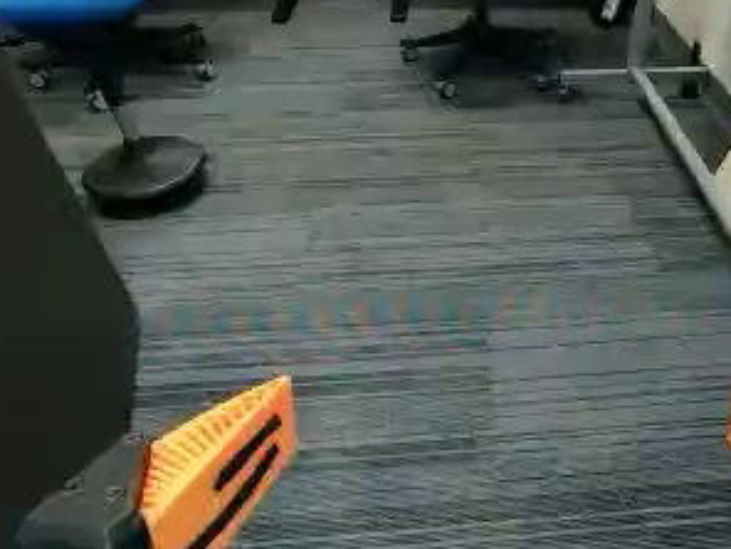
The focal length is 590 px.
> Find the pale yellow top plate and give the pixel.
There isn't a pale yellow top plate in this view.
> I'd like to know which is nearer the camera: the carpet located at (428, 260) or pixel (344, 129).
The carpet located at (428, 260).
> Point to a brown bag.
There isn't a brown bag in this view.
